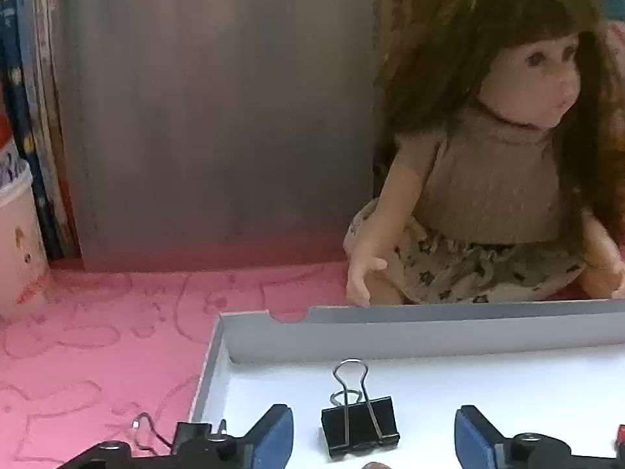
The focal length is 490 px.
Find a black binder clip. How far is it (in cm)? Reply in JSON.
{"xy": [355, 426], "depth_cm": 21.6}
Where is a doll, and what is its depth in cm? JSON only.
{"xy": [500, 200], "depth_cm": 28.8}
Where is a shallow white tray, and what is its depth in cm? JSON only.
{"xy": [568, 370], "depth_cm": 26.2}
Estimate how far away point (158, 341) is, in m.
0.273
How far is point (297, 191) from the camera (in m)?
0.345
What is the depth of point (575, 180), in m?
0.287
